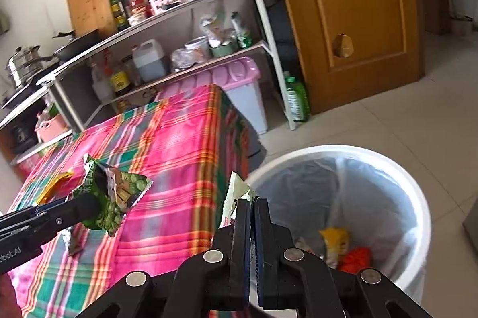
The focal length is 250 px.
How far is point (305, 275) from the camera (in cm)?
6.6
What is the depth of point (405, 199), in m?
0.252
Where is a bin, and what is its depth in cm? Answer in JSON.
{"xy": [354, 189], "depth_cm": 33.8}
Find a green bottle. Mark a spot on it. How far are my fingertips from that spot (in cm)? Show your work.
Where the fingertips would meet: at (250, 213), depth ≈ 12.9 cm
Green bottle: at (298, 102), depth ≈ 115.8 cm
Forward = object depth - fingertip depth = 115.8 - 12.9 = 102.9 cm
Right of the fingertips ≈ 23.6 cm
Down from the fingertips ≈ -24.2 cm
Straight-line distance = sqrt(forward^2 + right^2 + down^2) = sqrt(102.9^2 + 23.6^2 + (-24.2)^2) = 108.3 cm
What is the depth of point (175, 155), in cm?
35.8
